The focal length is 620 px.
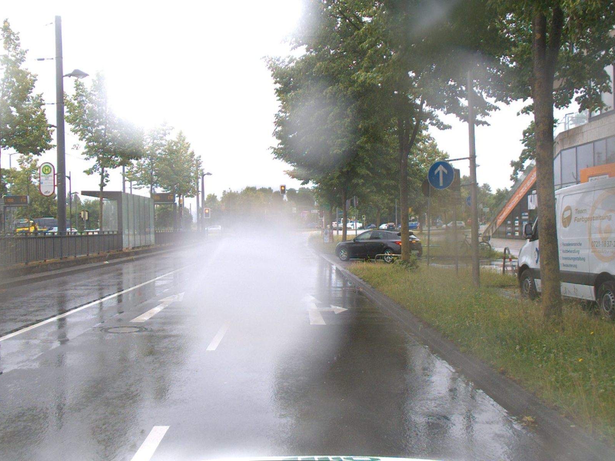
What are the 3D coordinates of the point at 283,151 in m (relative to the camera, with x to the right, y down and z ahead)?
(-1.40, -4.49, 36.96)

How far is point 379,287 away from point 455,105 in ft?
19.1

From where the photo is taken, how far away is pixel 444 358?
7764 mm

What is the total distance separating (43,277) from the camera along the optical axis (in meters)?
18.2

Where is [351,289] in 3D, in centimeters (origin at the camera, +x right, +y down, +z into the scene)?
(116, 151, 1658)

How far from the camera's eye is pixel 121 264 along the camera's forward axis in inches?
1019

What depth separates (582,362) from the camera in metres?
5.99

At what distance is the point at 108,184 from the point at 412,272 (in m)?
16.8

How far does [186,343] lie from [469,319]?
411 centimetres

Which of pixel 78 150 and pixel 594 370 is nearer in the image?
pixel 594 370

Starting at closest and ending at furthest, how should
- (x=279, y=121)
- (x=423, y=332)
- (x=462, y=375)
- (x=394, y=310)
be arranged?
(x=462, y=375) → (x=423, y=332) → (x=394, y=310) → (x=279, y=121)

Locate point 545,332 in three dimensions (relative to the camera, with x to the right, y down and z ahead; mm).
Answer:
(2825, 1153, 7422)

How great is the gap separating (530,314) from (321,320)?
3.94 metres

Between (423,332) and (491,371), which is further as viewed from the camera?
(423,332)

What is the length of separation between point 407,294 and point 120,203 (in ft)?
64.0

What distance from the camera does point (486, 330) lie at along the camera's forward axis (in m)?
7.93

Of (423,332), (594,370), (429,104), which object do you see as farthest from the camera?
(429,104)

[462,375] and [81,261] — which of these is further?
[81,261]

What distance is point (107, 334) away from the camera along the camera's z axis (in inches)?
367

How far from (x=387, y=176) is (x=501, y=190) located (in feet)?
83.0

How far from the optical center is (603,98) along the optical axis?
1028 centimetres

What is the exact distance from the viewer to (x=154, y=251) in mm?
35015

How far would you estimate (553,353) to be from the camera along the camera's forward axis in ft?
21.3
